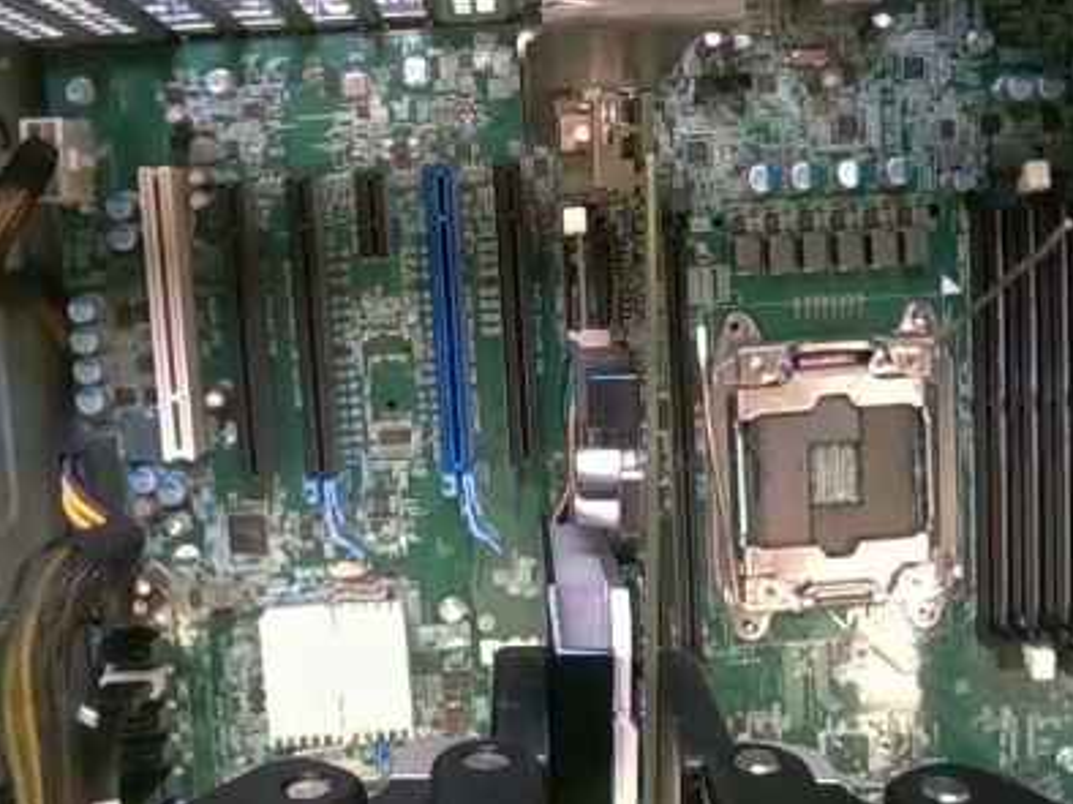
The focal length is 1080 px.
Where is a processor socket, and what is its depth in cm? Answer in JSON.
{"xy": [831, 434], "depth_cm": 32.8}
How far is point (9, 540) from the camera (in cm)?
29.6
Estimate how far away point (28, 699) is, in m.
0.252
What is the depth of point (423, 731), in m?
0.337
